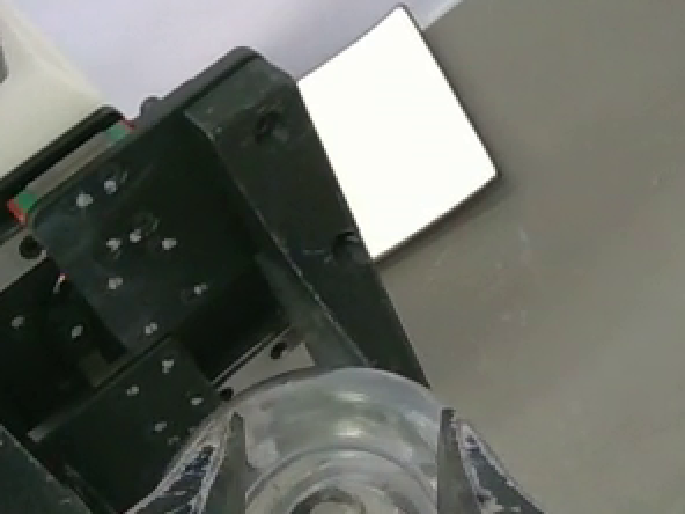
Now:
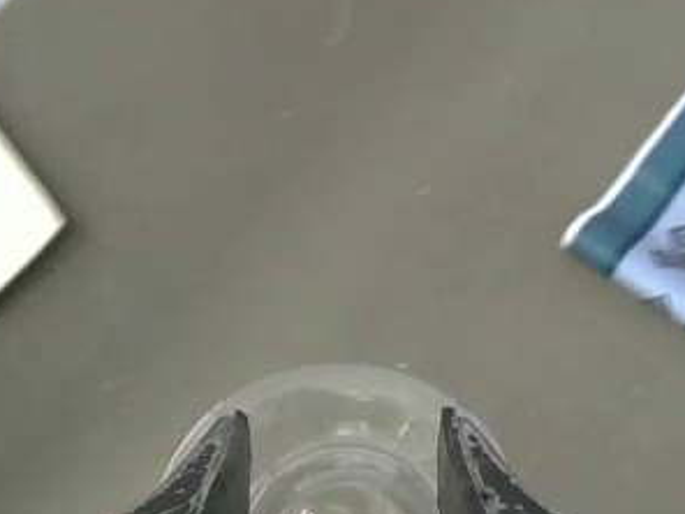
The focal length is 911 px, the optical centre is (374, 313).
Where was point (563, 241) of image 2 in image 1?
out of view
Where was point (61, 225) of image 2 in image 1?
[492, 176]
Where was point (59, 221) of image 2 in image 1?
[491, 172]
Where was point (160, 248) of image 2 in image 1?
[576, 209]
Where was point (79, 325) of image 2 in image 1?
[492, 262]
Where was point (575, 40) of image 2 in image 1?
out of view
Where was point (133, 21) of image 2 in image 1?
[587, 11]
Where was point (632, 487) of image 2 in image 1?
out of view
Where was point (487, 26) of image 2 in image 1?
out of view
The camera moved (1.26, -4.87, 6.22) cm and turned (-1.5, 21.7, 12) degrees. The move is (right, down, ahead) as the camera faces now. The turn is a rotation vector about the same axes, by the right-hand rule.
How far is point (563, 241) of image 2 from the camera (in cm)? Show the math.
Match in image 1: out of view, so can't triangulate
Estimated depth ≈ 48.0 cm
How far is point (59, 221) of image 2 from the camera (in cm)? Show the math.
Match in image 1: (491, 172)
Lens distortion: small
Corrected for the turn = (491, 172) rotated by (1.5, -21.7, -12) degrees = (106, 158)
Disparity in y = 158 − 221 = -63 px
Pixels from centre = 158 − 313 = -155 px
Depth = (focal length × move down − pixels from centre × move ahead) ÷ disparity = (911 × (-4.87) − (-155) × 6.22) ÷ (-63) = (-4436.57 − (-964.1)) ÷ (-63) = -3472.47 ÷ (-63) = 55.1 cm
